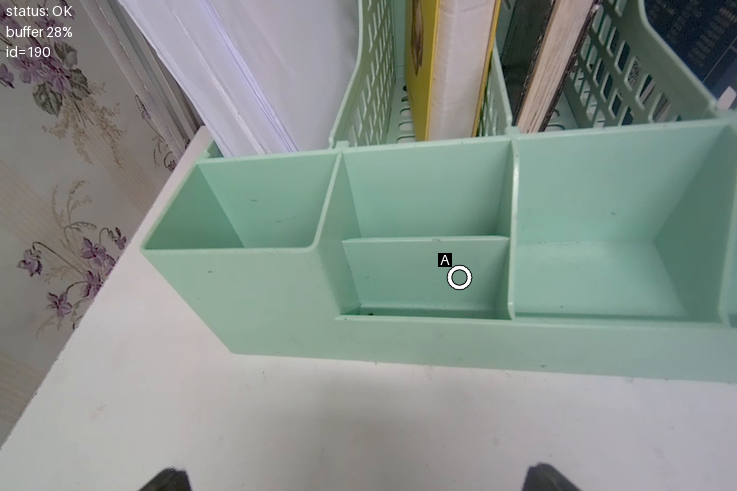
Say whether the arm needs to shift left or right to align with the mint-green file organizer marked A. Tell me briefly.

The mint-green file organizer marked A is positioned to the gripper's right.

